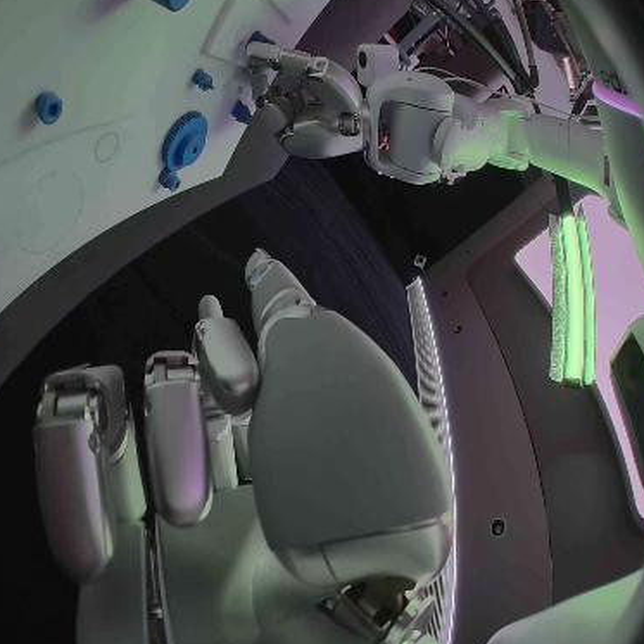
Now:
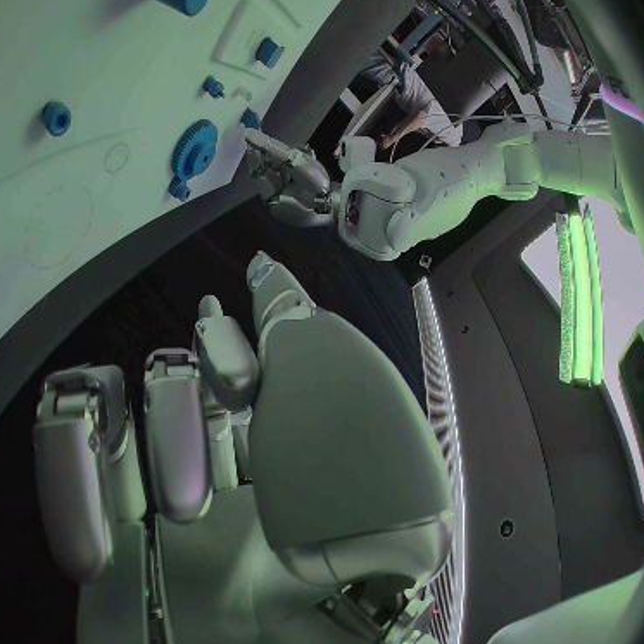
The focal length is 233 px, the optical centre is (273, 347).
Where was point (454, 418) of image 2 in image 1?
[447, 423]
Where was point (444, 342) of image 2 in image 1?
[437, 342]
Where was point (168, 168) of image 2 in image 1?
[158, 158]
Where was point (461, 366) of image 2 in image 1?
[454, 367]
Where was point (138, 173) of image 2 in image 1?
[129, 162]
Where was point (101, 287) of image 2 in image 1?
[91, 274]
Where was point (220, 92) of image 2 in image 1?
[209, 84]
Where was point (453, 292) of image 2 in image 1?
[447, 293]
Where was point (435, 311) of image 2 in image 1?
[429, 311]
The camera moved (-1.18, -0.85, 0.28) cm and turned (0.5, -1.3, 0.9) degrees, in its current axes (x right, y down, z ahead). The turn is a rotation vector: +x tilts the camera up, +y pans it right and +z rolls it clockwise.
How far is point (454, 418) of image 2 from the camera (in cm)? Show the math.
Match in image 1: (447, 423)
Lens distortion: too large to triangulate
Depth ≈ 126.0 cm
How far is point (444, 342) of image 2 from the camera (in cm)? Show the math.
Match in image 1: (437, 342)
Lens distortion: too large to triangulate
Depth ≈ 169.6 cm
